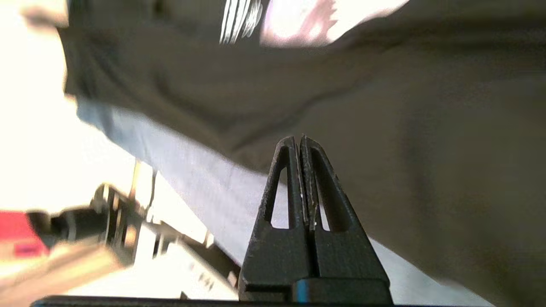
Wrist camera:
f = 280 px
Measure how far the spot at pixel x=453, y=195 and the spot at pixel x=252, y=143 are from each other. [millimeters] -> roughly 151 millimeters
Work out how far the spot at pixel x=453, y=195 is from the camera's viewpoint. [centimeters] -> roughly 15.4 centimeters
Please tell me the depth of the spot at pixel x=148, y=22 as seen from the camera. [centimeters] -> roughly 30.7 centimeters
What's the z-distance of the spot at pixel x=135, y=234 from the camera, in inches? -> roughly 21.5 inches
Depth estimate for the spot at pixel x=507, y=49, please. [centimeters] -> roughly 13.3 centimeters
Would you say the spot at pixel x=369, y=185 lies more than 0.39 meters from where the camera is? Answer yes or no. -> no
